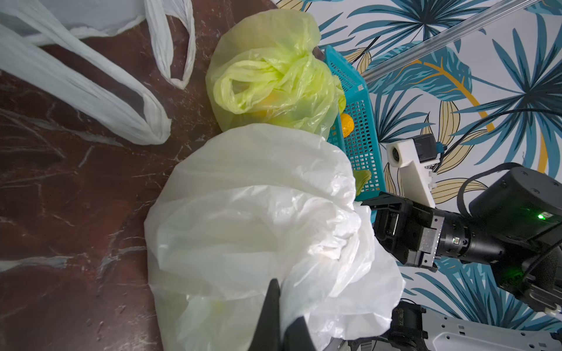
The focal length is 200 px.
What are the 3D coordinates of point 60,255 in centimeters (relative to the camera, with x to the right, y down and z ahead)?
(-18.0, 6.2, 16.0)

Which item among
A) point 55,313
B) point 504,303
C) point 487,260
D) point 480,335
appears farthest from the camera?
point 504,303

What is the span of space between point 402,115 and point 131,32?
2.799 feet

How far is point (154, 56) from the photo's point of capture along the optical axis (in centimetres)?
22.1

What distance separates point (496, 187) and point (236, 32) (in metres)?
0.38

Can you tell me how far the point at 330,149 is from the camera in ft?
0.53

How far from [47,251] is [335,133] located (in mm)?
399

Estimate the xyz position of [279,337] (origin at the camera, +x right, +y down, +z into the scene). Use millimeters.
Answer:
(0, 50, 64)

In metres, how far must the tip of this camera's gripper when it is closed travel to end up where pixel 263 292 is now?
0.04

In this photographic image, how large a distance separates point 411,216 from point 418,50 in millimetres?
771

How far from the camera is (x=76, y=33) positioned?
6.96 inches

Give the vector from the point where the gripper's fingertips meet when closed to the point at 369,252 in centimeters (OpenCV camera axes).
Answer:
(6.3, 0.1, 4.5)

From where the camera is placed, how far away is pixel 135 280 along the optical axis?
19.4 cm

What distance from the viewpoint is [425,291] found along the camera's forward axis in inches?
27.81

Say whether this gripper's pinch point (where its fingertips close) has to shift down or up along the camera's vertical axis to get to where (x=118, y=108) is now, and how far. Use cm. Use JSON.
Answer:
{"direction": "up", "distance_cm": 10.4}

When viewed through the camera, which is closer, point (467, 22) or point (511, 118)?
point (511, 118)

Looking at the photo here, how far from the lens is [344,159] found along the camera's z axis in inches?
6.20

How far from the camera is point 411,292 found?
0.73m

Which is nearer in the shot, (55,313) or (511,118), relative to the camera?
(55,313)

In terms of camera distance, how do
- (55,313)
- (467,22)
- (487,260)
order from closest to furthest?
(55,313), (487,260), (467,22)

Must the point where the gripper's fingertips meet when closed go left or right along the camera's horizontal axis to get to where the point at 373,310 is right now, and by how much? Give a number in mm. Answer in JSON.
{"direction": "right", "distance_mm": 61}

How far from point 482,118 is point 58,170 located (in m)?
0.97

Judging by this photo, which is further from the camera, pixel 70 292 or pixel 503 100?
pixel 503 100

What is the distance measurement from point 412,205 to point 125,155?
339 millimetres

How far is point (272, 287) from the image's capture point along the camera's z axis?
0.09 meters

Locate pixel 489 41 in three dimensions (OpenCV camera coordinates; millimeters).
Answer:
(667, -399, 627)

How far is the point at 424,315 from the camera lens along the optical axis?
433 millimetres
